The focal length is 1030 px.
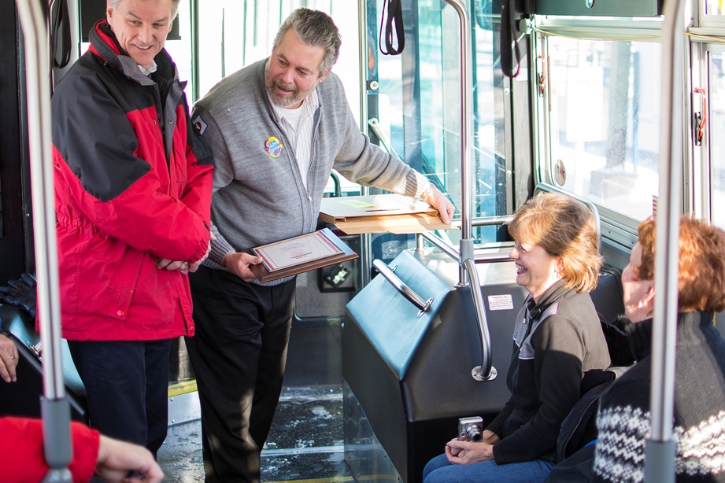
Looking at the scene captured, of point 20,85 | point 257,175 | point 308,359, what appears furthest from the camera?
point 308,359

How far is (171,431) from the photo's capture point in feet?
16.7

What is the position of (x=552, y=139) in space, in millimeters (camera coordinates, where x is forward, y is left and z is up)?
(5187, -941, 506)

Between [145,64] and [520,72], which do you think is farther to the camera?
[520,72]

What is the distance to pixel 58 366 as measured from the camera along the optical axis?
1625 millimetres

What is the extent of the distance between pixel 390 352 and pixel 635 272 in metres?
1.21

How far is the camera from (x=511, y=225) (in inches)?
123

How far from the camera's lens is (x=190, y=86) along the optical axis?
5.68 m

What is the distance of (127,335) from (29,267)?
199 centimetres

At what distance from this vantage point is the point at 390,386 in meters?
3.51

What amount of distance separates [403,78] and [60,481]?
387cm

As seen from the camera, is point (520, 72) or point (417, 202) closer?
point (417, 202)

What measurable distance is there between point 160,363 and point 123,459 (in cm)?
139

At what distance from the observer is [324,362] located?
5.70 m

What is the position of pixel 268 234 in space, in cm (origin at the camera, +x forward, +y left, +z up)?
(367, 34, 3)

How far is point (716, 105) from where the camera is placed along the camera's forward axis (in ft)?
12.2

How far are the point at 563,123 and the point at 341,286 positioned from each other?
1.49 metres

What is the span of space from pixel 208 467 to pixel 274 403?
348 millimetres

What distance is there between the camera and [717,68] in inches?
145

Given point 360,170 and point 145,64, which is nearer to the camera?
point 145,64

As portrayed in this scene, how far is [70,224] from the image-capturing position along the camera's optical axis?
3040 mm

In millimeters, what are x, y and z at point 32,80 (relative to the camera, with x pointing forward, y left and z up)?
(1580, 518, 253)

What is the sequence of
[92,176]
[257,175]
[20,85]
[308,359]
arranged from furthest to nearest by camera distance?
[308,359], [20,85], [257,175], [92,176]
